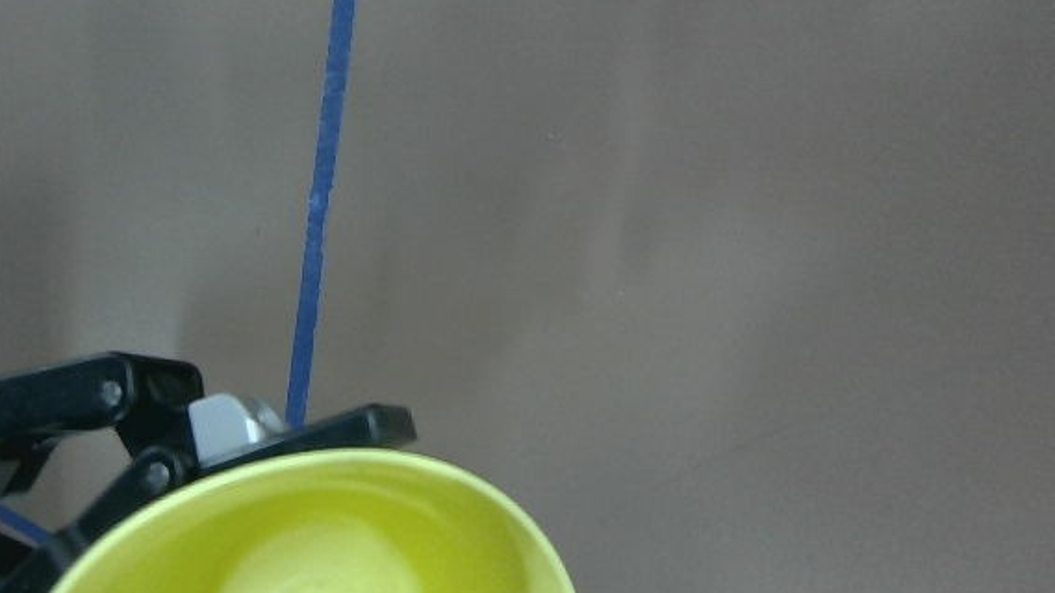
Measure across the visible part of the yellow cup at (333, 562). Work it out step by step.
Real span ≈ 7.9 cm
Endpoints: (78, 562), (560, 562)
Span in the image = 560 − 78 = 482 px
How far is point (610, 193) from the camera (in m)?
0.281
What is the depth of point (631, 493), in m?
0.297
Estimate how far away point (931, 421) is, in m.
0.249
